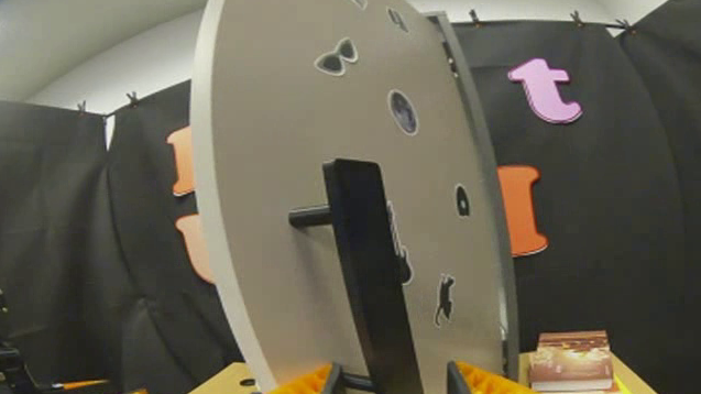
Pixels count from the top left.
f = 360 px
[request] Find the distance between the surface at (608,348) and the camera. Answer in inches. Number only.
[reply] 22.4
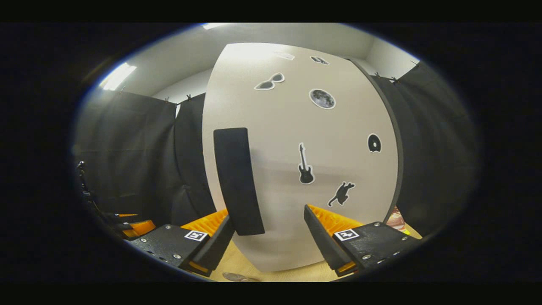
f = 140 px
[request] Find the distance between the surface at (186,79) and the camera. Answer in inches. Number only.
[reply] 61.4
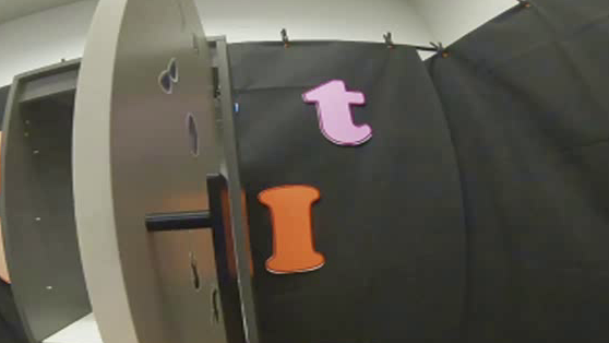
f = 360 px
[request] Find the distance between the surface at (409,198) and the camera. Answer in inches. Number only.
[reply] 44.3
